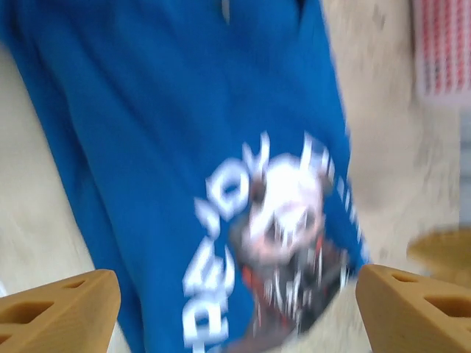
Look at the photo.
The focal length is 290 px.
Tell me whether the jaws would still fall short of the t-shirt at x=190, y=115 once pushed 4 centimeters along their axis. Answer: yes
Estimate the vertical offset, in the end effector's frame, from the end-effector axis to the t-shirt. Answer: up 3.0 centimeters
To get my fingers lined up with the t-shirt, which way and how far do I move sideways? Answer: left 2.6 centimeters
